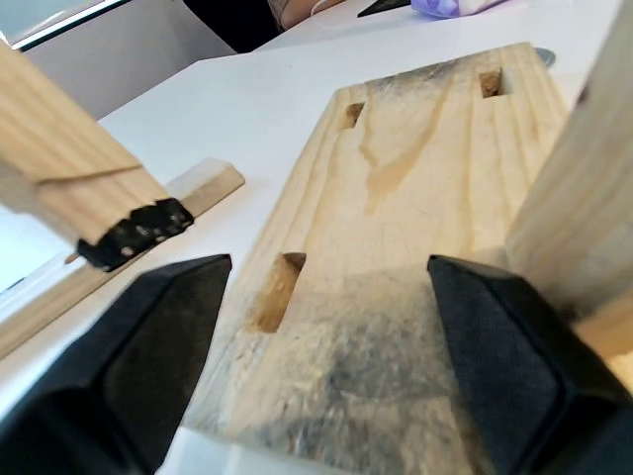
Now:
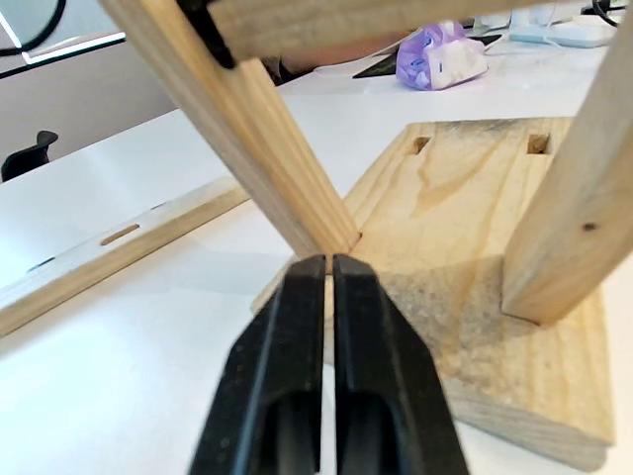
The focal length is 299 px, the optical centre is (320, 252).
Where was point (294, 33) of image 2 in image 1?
out of view
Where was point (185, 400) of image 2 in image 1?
out of view
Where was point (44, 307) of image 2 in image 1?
[5, 349]
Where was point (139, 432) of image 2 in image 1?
out of view
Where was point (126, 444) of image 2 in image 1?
out of view
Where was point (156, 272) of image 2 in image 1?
hidden
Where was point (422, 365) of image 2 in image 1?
on the gripper
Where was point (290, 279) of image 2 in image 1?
on the gripper
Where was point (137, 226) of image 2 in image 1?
hidden
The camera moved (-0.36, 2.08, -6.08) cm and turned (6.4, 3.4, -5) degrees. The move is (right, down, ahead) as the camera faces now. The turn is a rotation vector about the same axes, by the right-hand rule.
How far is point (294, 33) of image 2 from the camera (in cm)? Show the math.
Match in image 1: out of view, so can't triangulate
Estimated depth: about 8.3 cm
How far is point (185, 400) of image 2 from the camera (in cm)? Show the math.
Match in image 1: out of view, so can't triangulate
Estimated depth: about 14.5 cm
